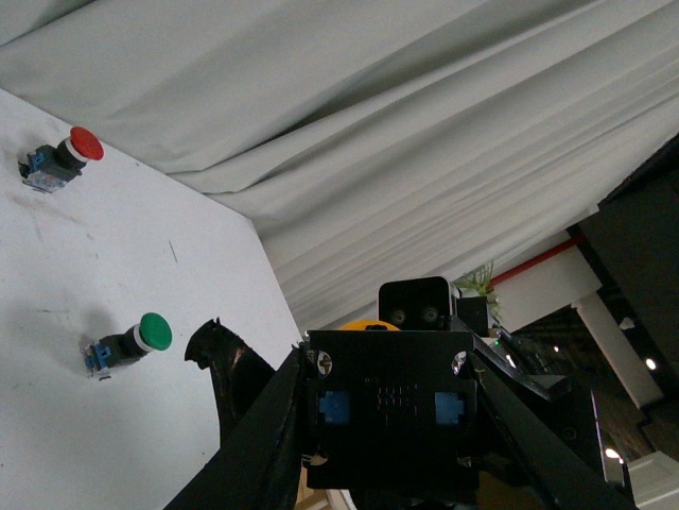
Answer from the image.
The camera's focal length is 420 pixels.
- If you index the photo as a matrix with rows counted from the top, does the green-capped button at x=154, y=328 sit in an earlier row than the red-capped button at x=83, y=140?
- No
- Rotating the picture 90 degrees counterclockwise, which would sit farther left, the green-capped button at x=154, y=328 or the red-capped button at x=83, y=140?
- The red-capped button
